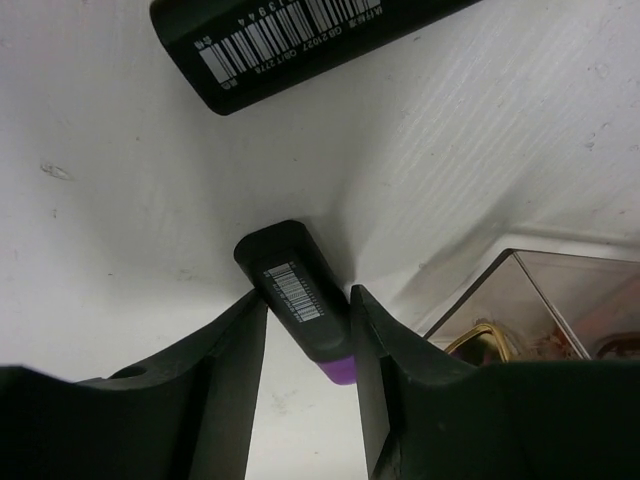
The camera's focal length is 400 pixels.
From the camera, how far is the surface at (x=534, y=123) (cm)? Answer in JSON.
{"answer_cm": 11.2}
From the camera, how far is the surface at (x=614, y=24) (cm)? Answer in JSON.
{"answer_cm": 9.4}
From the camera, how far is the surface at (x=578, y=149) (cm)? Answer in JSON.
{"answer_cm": 12.3}
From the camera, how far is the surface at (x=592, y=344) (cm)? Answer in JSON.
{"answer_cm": 20.9}
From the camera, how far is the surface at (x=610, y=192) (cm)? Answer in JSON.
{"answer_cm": 14.4}
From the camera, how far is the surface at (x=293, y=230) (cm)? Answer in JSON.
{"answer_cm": 11.9}
